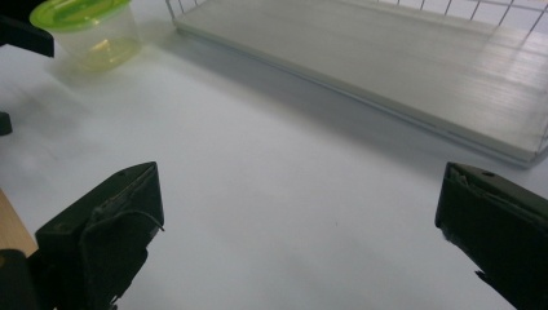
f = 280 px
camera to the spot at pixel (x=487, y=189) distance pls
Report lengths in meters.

Approximately 0.071 m.

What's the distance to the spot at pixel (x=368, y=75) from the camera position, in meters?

That's 0.245 m.

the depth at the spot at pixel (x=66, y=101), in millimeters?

Depth: 295 mm.

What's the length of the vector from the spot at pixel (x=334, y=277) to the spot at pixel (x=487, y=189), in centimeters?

I'd say 11.3 cm.

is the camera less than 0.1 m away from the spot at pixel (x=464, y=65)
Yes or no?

no

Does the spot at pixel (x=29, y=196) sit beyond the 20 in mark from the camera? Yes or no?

no

